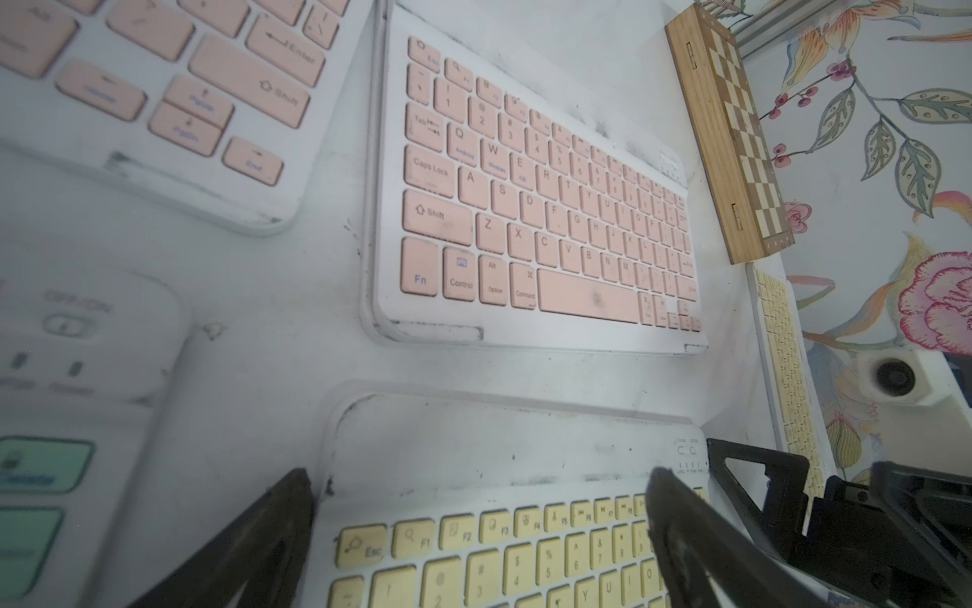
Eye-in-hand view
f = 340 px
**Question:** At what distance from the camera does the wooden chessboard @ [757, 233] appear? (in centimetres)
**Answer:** 31.7 centimetres.

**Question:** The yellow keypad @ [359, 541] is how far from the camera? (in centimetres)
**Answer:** 9.6 centimetres.

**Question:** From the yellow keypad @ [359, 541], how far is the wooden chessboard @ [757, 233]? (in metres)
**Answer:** 0.386 metres.

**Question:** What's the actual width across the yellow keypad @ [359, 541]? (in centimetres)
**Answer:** 1.3 centimetres.

